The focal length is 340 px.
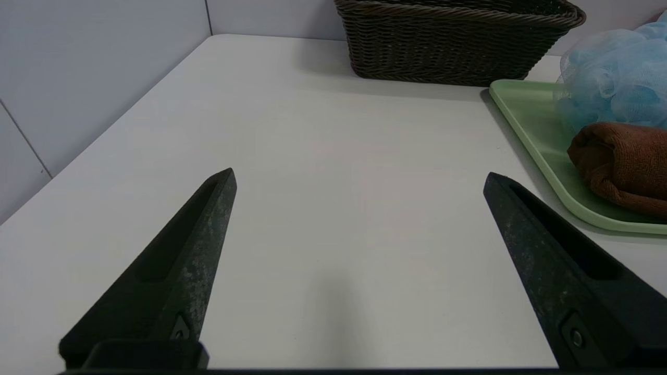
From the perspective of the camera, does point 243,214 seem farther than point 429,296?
Yes

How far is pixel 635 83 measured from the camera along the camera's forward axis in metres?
0.279

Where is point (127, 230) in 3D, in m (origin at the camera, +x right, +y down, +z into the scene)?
(-0.144, 0.028, 0.234)

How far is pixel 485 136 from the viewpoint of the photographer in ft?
1.155

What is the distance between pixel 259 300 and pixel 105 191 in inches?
6.45

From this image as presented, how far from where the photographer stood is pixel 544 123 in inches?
14.71

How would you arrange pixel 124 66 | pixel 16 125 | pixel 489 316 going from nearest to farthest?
1. pixel 489 316
2. pixel 16 125
3. pixel 124 66

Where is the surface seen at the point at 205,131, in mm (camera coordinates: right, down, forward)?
(-128, -59, 336)

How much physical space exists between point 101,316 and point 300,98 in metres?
0.364

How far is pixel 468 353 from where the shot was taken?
0.587 feet

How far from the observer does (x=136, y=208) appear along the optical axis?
0.250 meters

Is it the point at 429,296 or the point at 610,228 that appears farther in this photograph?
the point at 610,228

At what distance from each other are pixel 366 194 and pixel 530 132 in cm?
21.4

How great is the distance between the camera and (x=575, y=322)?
77 mm

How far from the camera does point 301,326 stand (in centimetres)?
18.7

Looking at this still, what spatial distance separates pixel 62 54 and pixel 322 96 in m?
0.250

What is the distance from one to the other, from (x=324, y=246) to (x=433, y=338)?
0.088m

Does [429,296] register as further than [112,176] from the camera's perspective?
No

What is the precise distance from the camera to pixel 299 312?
0.193m

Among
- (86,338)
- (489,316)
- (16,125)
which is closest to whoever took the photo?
(86,338)

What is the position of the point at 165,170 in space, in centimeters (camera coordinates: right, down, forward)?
(-14.3, -1.7, 28.6)

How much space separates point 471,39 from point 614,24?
347mm

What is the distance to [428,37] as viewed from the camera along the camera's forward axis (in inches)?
15.55
